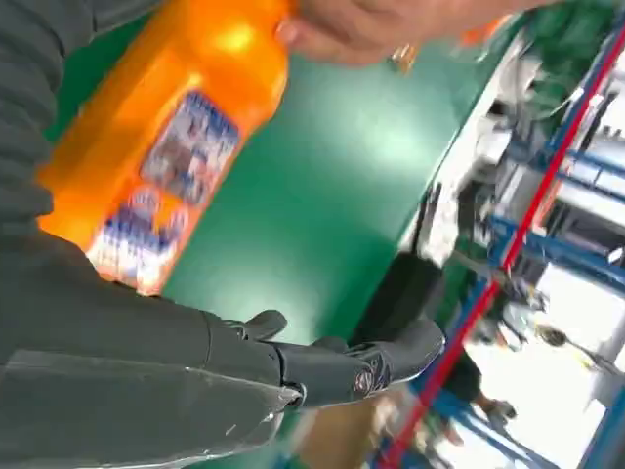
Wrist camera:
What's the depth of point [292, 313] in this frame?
0.574 meters.
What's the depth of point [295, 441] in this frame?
0.869 meters.
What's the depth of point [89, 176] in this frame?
0.192 meters.
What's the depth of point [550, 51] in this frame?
2.642 meters.
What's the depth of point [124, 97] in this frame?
0.195 meters.
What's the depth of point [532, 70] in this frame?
0.772 meters.
